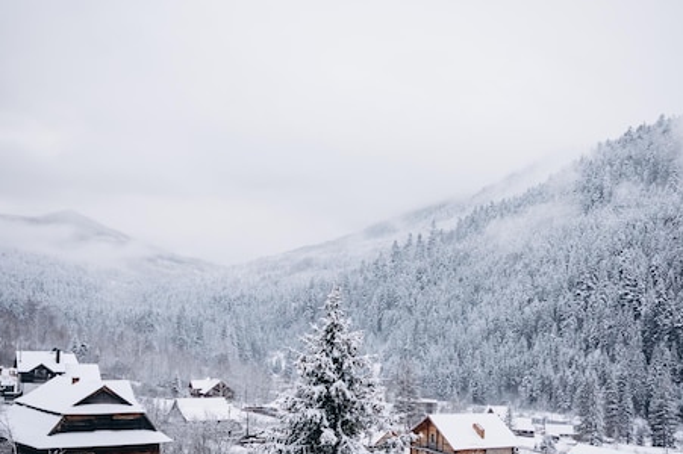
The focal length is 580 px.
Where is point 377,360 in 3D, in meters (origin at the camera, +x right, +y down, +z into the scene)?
(1.16, 4.30, 18.24)

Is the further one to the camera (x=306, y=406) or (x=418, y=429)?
(x=418, y=429)

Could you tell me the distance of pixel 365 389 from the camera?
1444 centimetres

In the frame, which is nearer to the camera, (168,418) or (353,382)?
(353,382)

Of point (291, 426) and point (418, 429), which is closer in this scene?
point (291, 426)

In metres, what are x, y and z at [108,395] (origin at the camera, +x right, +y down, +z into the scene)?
(-17.03, 12.56, 43.45)

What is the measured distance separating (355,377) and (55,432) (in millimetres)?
34385

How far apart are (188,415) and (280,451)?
6913 cm

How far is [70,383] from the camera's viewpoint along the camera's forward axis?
45.6 meters

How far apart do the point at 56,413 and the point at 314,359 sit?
34.7 meters

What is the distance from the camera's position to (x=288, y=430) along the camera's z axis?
46.9 feet

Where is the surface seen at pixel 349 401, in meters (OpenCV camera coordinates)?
(0.20, 4.35, 14.18)

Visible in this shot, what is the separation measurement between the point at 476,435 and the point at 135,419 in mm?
32898

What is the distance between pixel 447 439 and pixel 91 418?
3201 cm

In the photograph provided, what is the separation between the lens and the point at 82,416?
1644 inches

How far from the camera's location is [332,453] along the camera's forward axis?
13.9 meters

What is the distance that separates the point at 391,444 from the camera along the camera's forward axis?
47.0 feet

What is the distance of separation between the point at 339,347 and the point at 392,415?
2321 millimetres

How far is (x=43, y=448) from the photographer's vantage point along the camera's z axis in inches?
1504

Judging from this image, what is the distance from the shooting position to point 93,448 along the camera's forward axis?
40548mm

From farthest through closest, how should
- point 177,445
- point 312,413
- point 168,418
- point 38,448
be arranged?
1. point 168,418
2. point 177,445
3. point 38,448
4. point 312,413

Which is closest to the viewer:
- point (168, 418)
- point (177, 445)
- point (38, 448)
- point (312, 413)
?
point (312, 413)

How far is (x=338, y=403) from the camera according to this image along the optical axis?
46.1 ft
